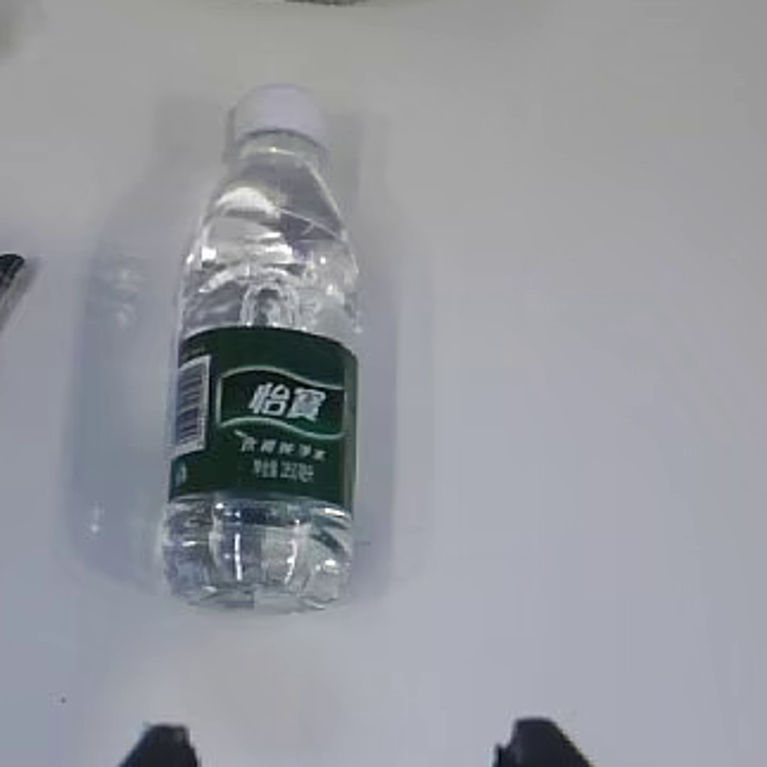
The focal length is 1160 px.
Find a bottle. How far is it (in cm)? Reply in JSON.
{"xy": [264, 390], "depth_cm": 35.8}
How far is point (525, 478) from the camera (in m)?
0.42
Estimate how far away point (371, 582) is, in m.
0.41
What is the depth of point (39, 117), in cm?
43.2
